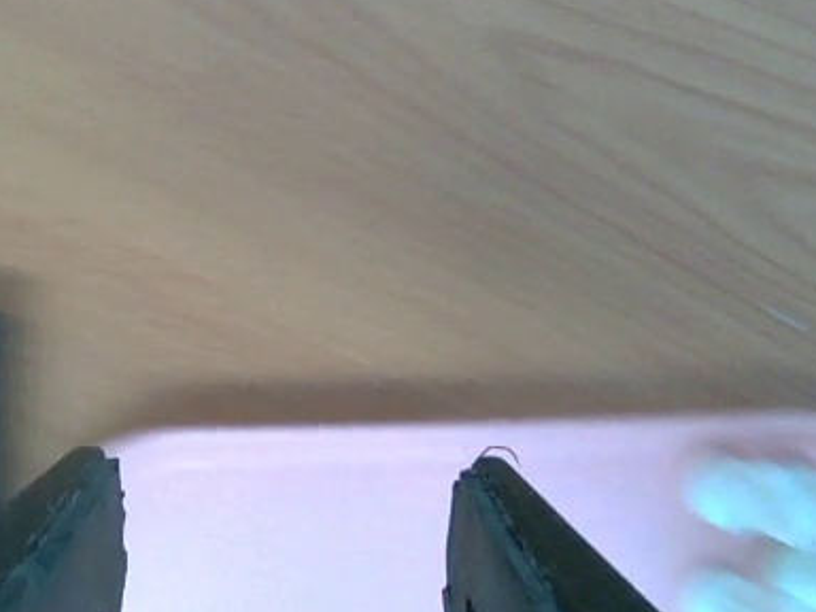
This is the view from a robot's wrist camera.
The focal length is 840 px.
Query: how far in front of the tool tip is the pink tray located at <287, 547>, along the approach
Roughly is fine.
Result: 7 centimeters
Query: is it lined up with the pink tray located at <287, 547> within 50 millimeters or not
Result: no
